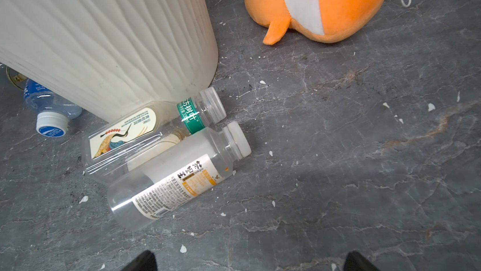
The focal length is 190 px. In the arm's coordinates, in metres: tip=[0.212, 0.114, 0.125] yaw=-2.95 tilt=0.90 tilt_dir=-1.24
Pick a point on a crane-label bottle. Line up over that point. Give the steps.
Crane-label bottle: pixel (127, 139)
Spot straight below the gripper: (268, 250)
Offset right in the picture ≈ -0.142 m
Offset up in the picture ≈ 0.102 m
Picture right, in the arm's axes = (cos(yaw), sin(yaw)) = (cos(-2.95), sin(-2.95)) = (-0.982, -0.190)
Picture up, in the arm's axes = (-sin(yaw), cos(yaw)) = (0.190, -0.982)
Move = offset right · picture right + offset up · picture up = -0.142 · (-0.982, -0.190) + 0.102 · (0.190, -0.982) = (0.159, -0.073) m
Goal = tip + move = (0.212, 0.114) + (0.159, -0.073) = (0.371, 0.041) m
Length of the move = √(0.159² + (-0.073)²) = 0.175 m
Lined up already (within 0.02 m)? 0.175 ≥ 0.02, so no
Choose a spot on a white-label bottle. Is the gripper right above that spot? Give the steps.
White-label bottle: pixel (172, 179)
Spot straight below the gripper: (268, 250)
Offset right in the picture ≈ -0.087 m
Offset up in the picture ≈ 0.060 m
Picture right, in the arm's axes = (cos(yaw), sin(yaw)) = (cos(-2.95), sin(-2.95)) = (-0.982, -0.190)
Picture up, in the arm's axes = (-sin(yaw), cos(yaw)) = (0.190, -0.982)
Move = offset right · picture right + offset up · picture up = -0.087 · (-0.982, -0.190) + 0.060 · (0.190, -0.982) = (0.097, -0.042) m
Goal = tip + move = (0.212, 0.114) + (0.097, -0.042) = (0.309, 0.072) m
Length of the move = √(0.097² + (-0.042)²) = 0.106 m
Lined up (within 0.02 m)? 0.106 ≥ 0.02, so no
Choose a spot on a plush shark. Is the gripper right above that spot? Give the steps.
Plush shark: pixel (321, 6)
Spot straight below the gripper: (268, 250)
Offset right in the picture ≈ 0.076 m
Offset up in the picture ≈ 0.237 m
Picture right, in the arm's axes = (cos(yaw), sin(yaw)) = (cos(-2.95), sin(-2.95)) = (-0.982, -0.190)
Picture up, in the arm's axes = (-sin(yaw), cos(yaw)) = (0.190, -0.982)
Move = offset right · picture right + offset up · picture up = 0.076 · (-0.982, -0.190) + 0.237 · (0.190, -0.982) = (-0.030, -0.247) m
Goal = tip + move = (0.212, 0.114) + (-0.030, -0.247) = (0.182, -0.133) m
Length of the move = √((-0.030)² + (-0.247)²) = 0.249 m
Lined up (within 0.02 m)? 0.249 ≥ 0.02, so no
